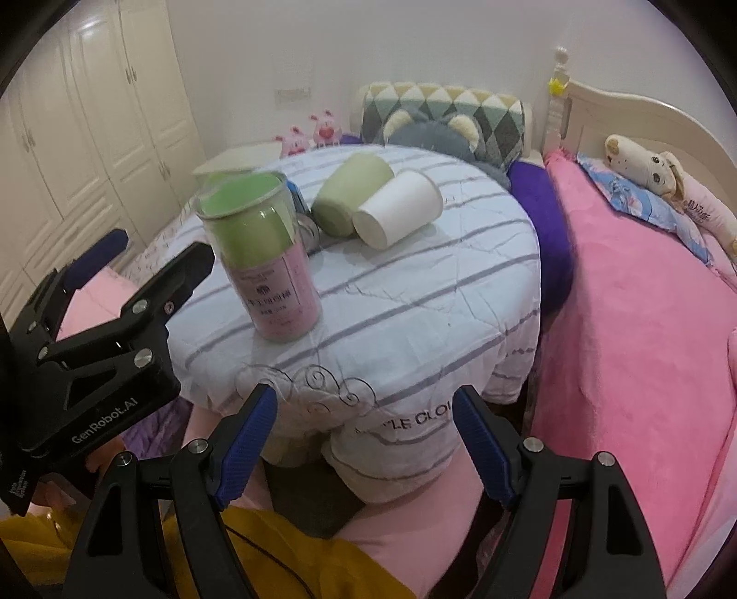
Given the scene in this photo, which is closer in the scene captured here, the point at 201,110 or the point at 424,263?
the point at 424,263

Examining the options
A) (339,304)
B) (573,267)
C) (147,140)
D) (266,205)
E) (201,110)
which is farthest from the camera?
(201,110)

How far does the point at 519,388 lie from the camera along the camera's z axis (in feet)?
1.49

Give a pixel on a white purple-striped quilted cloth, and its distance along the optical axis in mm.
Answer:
[415,295], 258 mm

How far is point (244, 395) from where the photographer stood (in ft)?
0.76

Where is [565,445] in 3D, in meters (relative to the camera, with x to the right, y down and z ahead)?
(0.350, 0.225, 0.362)

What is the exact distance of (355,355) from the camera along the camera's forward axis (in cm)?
22.6

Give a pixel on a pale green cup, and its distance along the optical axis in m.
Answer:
(353,194), 0.297 m

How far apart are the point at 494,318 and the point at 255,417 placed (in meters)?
0.22

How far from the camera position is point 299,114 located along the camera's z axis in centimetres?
123.7

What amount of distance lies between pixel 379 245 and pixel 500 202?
214mm

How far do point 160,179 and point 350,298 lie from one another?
1.97 m

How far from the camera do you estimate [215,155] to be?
5.371 feet

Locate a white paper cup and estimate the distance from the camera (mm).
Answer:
(399, 216), 276 mm

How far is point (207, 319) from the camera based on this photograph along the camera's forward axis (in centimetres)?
26.7

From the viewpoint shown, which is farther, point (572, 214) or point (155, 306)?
point (572, 214)

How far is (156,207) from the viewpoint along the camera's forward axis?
1442mm

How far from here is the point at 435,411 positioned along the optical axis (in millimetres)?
225

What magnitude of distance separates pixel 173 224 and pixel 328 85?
1090 millimetres

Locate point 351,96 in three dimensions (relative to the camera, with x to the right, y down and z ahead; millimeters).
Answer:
(-54, -1049, 1073)
